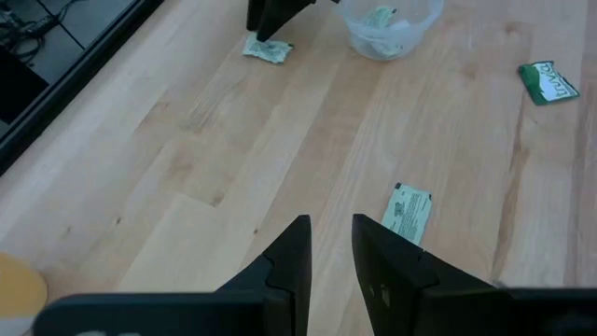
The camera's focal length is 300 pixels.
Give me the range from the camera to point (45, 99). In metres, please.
0.350 m

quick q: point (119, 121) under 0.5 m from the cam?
yes

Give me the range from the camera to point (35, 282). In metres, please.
0.249 m

